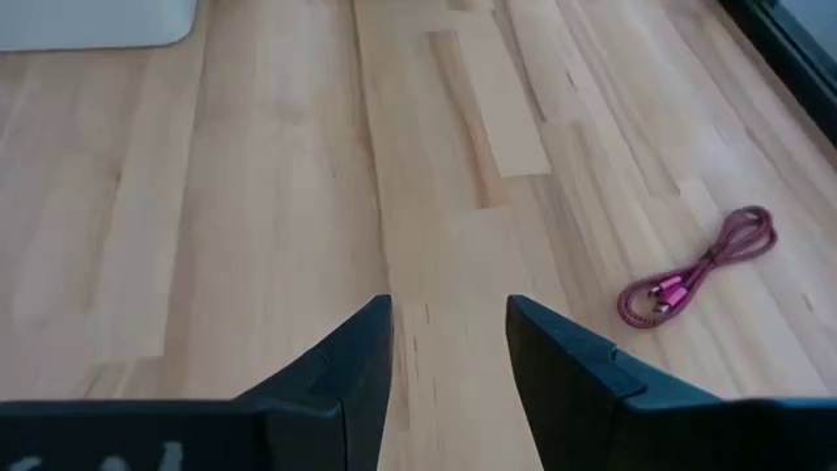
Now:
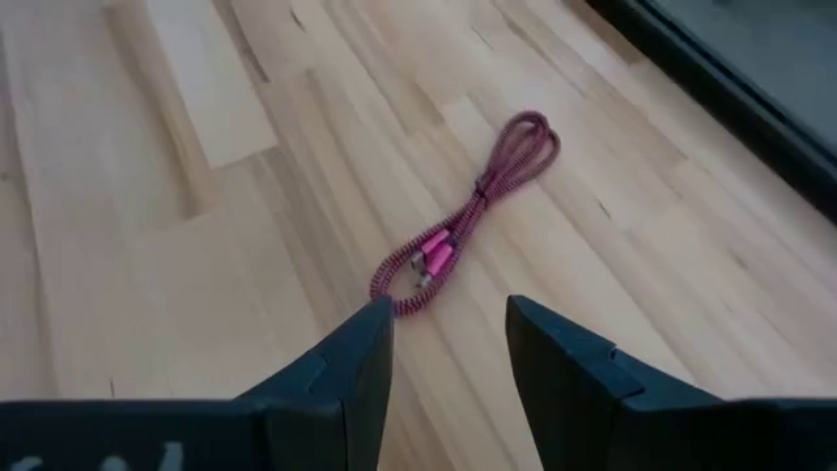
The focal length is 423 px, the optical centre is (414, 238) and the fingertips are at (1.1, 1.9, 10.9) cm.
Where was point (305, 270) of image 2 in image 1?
[566, 275]
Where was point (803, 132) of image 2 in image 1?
out of view
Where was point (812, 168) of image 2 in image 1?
out of view
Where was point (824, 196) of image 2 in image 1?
out of view
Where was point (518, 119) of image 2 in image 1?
[746, 210]
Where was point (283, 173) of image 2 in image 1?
[552, 196]
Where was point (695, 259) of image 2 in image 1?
out of view
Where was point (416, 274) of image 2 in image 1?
[653, 303]
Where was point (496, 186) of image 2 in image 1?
[722, 257]
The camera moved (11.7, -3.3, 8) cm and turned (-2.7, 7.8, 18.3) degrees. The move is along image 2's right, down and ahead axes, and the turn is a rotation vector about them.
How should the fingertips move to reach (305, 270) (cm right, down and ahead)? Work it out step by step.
Same point in image 1: (566, 275)
Lens distortion: small
With the camera's turn undone = (566, 275) rotated by (2.7, -7.8, -18.3) degrees = (505, 216)
Disparity in x = 505 - 305 = 200 px
Pixels from centre = 505 - 414 = 91 px
Depth = (focal length × move right - pixels from centre × move ahead) / disparity = (423 × 11.7 - 91 × 8) / 200 = (4949.1 - 728) / 200 = 4221.1 / 200 = 21.1 cm
Right of the camera = (x - centre x) × depth / focal length = (305 - 414) × 21.1 / 423 = -5.4 cm
Down from the camera = (y - centre y) × depth / focal length = (270 - 238) × 21.1 / 423 = 1.6 cm
From the fingertips = (right, down, depth) - fingertips = (-5.4, 1.6, 21.1) - (1.1, 1.9, 10.9) = (-6.5, -0.3, 10.2) cm
Would closing now pinch that exact spot? no
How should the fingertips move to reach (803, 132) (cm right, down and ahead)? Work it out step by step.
Same point in image 1: out of view, so can't triangulate
Depth ≈ 24.4 cm
Right of the camera ≈ 22.8 cm
Down from the camera ≈ -6.2 cm
From the fingertips = (right, down, depth) - fingertips = (22.8, -6.2, 24.4) - (1.1, 1.9, 10.9) = (21.7, -8.1, 13.5) cm
Would closing now pinch that exact spot? no
